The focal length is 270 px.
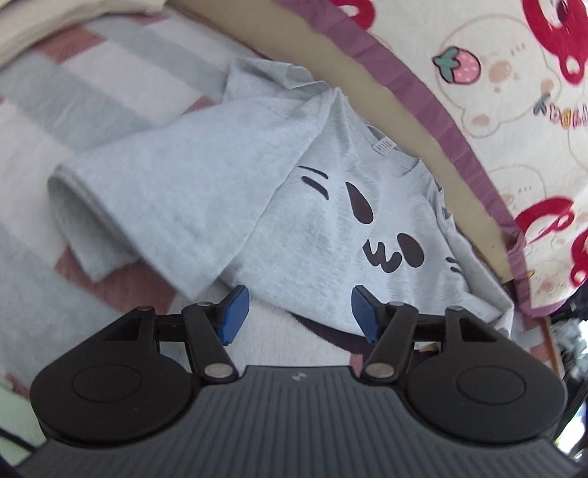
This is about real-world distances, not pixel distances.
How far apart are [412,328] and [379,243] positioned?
0.176m

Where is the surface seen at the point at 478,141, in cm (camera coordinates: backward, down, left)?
(-38.3, -15.2, -31.6)

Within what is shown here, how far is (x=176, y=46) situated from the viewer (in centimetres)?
23.2

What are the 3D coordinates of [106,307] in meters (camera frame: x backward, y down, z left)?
(-0.103, 0.038, 0.090)

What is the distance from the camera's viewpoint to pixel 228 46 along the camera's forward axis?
0.298 meters

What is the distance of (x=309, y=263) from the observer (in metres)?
0.179

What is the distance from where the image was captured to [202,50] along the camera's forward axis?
0.257 meters

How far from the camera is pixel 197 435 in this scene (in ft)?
0.132

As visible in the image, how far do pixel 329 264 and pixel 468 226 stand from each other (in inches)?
19.50

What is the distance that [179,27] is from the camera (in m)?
0.255

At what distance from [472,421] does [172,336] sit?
9.2cm

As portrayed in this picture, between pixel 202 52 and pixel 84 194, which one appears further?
pixel 202 52

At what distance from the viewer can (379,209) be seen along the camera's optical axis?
280 millimetres

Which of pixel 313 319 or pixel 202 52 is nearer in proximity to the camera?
pixel 313 319

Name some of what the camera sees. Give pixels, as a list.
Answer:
- pale grey T-shirt (205, 191)

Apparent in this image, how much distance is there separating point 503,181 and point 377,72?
1.079ft

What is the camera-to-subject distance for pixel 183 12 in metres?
0.284

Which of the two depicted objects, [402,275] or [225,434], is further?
[402,275]
